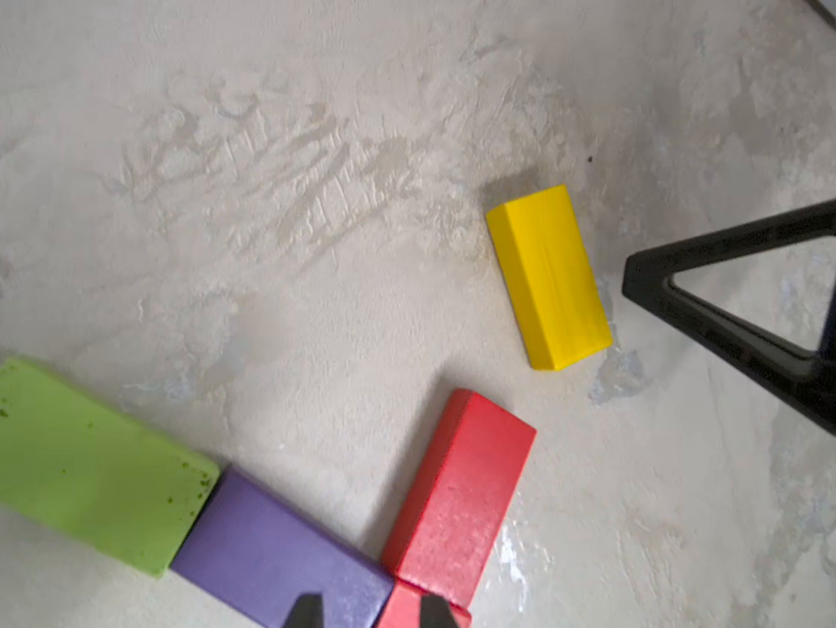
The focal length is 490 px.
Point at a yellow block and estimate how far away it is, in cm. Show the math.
Pixel: (547, 273)
Edge pixels: (524, 196), (575, 363)
Apparent span = √((575 − 524)² + (363 − 196)²) = 175 px
Physical span ≈ 6.2 cm
Depth = focal length × physical span / apparent span = 490 × 6.2 / 175 = 17.4 cm
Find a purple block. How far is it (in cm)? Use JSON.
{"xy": [283, 573], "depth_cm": 14.2}
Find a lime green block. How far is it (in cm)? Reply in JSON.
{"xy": [78, 467], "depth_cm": 12.7}
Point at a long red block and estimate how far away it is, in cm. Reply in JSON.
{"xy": [457, 493], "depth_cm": 16.4}
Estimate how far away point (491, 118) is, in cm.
19.8
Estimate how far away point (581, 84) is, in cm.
21.5
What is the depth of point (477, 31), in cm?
19.8
